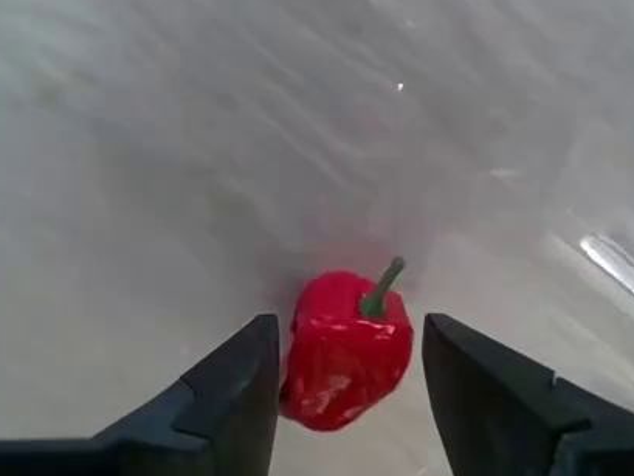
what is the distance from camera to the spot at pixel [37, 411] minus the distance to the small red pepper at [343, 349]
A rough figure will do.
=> 4 cm
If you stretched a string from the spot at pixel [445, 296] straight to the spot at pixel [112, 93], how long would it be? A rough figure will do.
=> 8 cm
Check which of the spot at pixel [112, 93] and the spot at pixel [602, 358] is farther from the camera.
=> the spot at pixel [602, 358]
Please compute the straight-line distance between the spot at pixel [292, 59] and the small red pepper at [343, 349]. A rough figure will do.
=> 5 cm
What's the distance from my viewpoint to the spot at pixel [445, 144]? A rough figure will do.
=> 10 cm
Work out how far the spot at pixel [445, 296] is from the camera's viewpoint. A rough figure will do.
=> 11 cm
